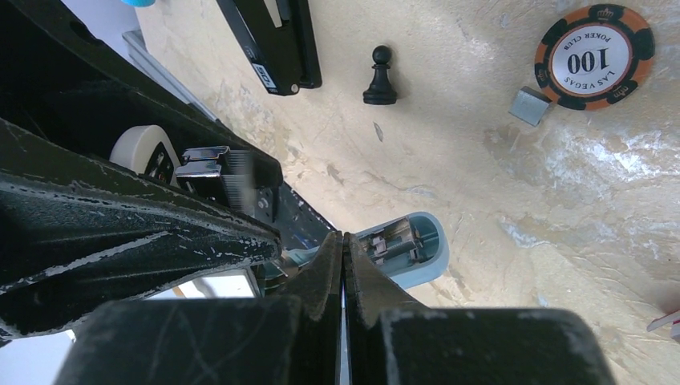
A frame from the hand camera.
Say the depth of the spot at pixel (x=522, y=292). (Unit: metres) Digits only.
0.220
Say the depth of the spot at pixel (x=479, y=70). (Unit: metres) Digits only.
0.172
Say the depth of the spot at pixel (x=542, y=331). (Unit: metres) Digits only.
0.032
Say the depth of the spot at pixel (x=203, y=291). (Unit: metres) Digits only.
0.145
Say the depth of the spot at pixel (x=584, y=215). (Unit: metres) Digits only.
0.169
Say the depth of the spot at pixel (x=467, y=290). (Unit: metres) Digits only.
0.258
